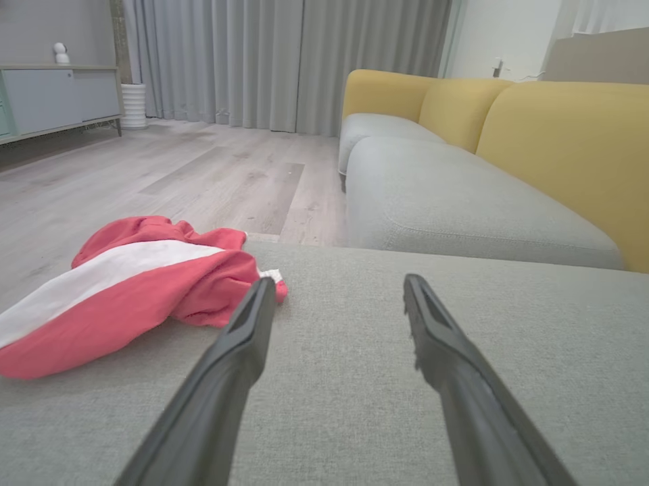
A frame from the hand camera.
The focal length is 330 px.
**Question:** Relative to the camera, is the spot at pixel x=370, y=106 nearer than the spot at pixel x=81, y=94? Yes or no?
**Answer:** No.

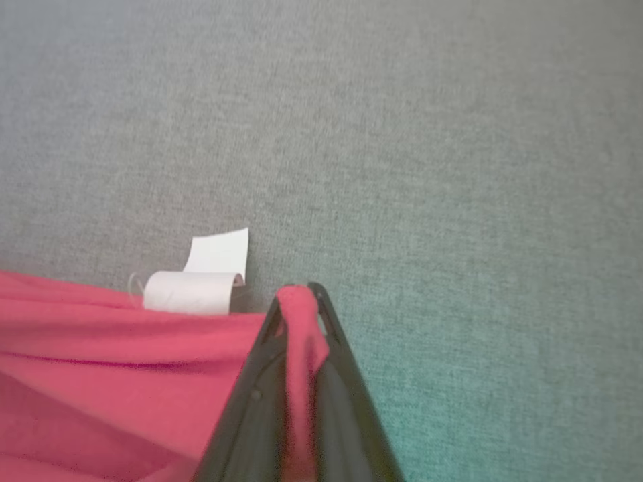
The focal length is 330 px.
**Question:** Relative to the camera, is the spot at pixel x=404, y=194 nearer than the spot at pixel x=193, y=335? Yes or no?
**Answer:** No.

